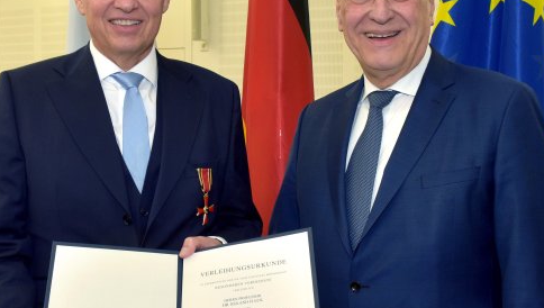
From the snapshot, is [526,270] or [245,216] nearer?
[526,270]

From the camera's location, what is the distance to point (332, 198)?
70.8 inches

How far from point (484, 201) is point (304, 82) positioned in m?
2.03

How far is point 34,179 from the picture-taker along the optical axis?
1.89m

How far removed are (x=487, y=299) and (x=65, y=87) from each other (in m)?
1.19

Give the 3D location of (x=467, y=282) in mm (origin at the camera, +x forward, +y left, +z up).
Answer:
(1643, -436, -288)

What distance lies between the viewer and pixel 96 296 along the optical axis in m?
1.67

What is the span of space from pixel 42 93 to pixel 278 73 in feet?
5.57

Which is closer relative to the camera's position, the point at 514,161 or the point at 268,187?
the point at 514,161

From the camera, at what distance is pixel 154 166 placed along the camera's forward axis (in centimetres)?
194

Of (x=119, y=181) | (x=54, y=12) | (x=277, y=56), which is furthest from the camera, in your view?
(x=54, y=12)

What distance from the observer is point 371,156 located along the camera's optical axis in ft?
5.81

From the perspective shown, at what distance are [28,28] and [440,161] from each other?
6.92 meters

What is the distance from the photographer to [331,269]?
1778mm

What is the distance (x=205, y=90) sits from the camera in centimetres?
210

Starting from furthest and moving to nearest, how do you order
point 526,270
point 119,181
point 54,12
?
point 54,12 > point 119,181 > point 526,270

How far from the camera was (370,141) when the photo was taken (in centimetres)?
179

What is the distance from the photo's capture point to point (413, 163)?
1664mm

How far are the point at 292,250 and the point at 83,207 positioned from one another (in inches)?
22.2

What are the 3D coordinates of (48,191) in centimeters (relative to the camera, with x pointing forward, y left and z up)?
(188, 56, -9)

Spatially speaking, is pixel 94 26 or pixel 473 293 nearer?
pixel 473 293

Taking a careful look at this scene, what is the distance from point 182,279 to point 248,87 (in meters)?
1.95

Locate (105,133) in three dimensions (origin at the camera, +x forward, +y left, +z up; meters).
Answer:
(1.90, 0.42, 0.05)
